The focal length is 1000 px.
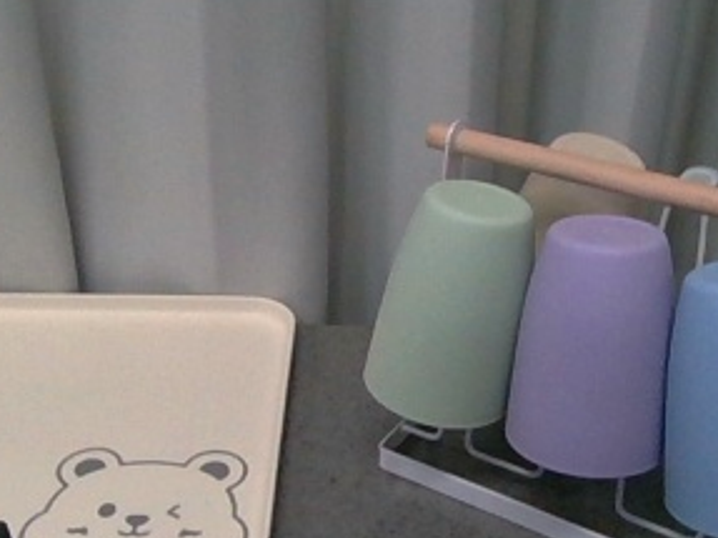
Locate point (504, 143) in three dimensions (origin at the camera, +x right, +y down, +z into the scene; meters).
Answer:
(0.072, -0.062, 0.504)

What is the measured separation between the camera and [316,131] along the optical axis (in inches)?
25.54

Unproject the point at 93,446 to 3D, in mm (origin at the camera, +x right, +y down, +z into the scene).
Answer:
(-151, 101, 559)

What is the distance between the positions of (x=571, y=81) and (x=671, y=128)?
7.4 centimetres

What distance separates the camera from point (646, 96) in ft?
2.04

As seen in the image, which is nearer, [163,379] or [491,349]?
[491,349]

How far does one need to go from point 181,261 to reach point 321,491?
222mm

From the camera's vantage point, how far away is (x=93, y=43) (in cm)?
62.5

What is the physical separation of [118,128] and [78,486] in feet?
0.79

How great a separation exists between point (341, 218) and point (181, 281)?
0.391 ft

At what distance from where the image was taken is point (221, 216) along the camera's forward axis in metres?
0.66

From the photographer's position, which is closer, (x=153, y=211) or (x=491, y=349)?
(x=491, y=349)

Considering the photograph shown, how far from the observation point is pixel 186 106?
0.62 m

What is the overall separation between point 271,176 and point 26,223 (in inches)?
6.84

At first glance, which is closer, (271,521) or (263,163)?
(271,521)

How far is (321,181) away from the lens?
0.67 meters

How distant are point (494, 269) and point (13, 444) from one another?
0.30 m

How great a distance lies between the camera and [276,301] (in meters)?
0.68

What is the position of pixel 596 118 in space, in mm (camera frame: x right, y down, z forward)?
(150, -95, 643)

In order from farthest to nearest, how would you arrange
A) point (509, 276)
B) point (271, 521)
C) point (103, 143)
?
point (103, 143), point (271, 521), point (509, 276)

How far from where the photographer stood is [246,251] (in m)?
0.67

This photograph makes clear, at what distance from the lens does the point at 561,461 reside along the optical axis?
45.5 centimetres

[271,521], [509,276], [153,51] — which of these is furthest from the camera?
[153,51]
